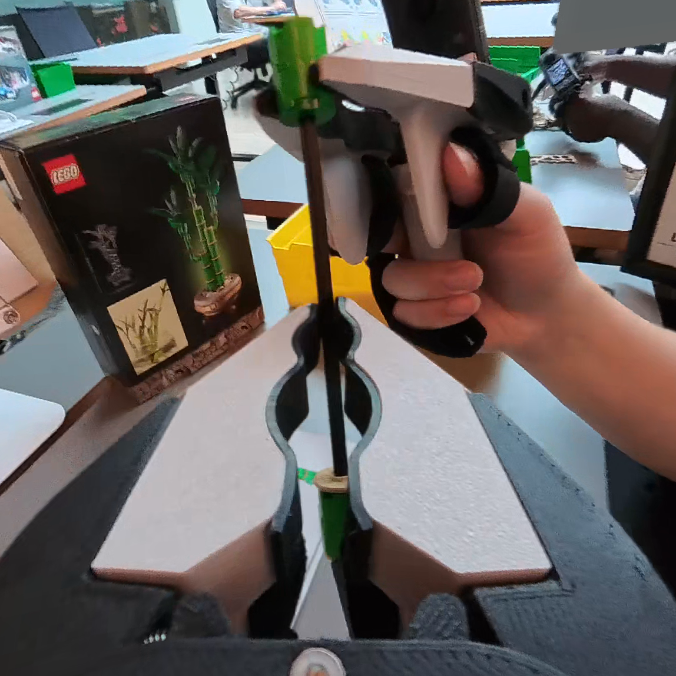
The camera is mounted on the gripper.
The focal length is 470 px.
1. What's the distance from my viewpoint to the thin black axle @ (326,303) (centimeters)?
I'd estimate 13.5 cm.
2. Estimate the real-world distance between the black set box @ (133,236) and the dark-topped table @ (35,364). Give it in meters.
My estimate is 0.255 m.
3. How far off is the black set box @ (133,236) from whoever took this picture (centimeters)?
That's 43.4 cm.
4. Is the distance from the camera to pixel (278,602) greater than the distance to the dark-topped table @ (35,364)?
no
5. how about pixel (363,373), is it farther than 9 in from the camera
no
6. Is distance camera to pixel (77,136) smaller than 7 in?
no
